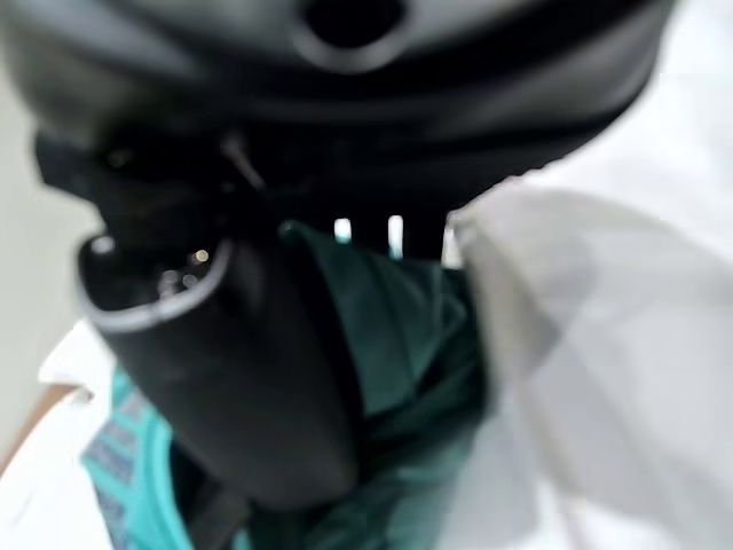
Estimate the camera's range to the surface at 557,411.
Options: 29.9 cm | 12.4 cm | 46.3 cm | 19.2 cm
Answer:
12.4 cm
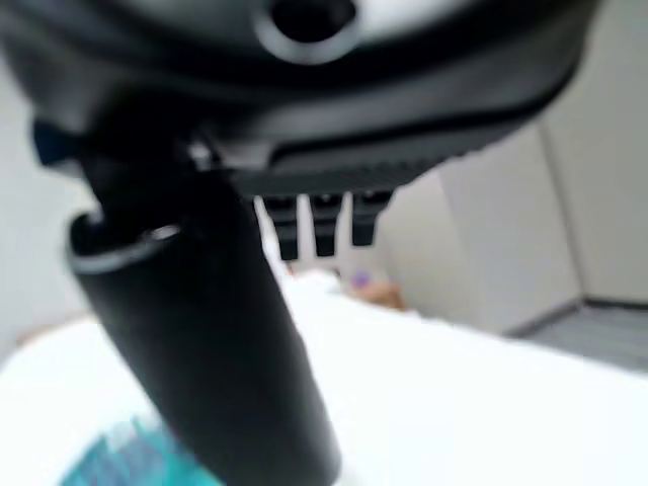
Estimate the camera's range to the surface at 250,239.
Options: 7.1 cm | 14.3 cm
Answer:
7.1 cm
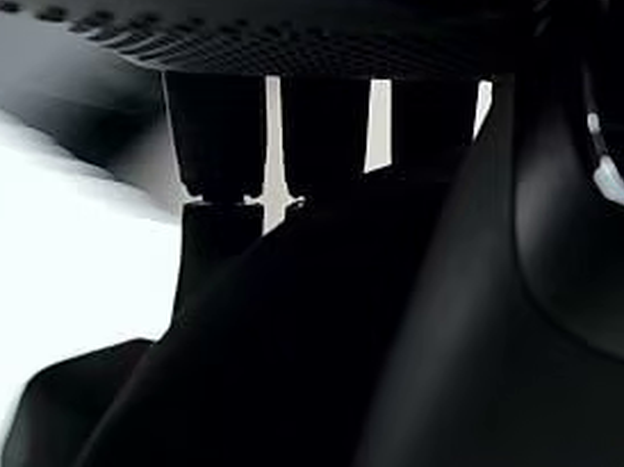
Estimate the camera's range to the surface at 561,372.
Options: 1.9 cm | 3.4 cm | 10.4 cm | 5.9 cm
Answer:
5.9 cm
